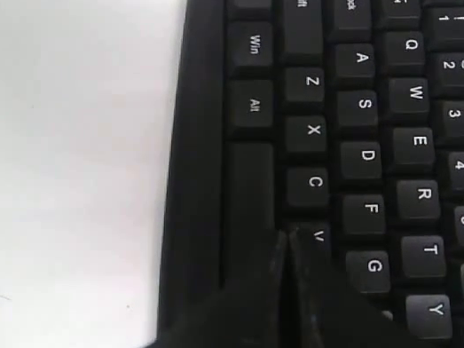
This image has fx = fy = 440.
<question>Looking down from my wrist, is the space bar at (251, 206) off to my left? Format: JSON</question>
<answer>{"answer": true}</answer>
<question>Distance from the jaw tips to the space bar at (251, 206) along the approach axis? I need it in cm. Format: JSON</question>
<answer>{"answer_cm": 3.4}</answer>
